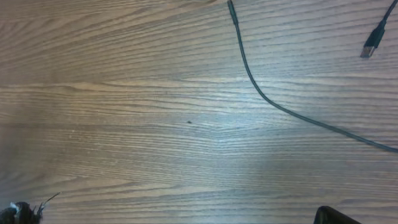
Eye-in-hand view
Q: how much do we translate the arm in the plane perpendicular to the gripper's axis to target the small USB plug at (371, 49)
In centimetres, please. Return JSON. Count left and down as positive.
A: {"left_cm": -25.0, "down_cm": -0.1}
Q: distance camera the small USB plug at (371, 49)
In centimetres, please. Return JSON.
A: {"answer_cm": 36.1}
